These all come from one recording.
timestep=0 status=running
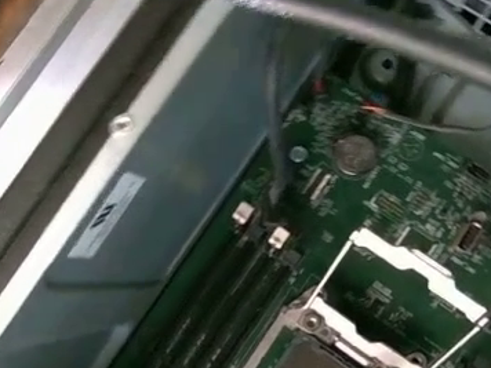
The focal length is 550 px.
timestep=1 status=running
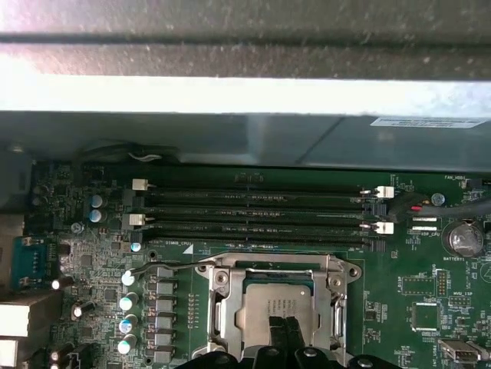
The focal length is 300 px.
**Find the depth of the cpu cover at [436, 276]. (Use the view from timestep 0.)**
203 millimeters

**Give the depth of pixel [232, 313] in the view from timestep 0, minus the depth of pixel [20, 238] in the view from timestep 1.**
75 millimeters

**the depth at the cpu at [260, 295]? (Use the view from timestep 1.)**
180 millimeters

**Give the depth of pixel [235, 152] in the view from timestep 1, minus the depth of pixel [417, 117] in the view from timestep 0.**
-115 millimeters

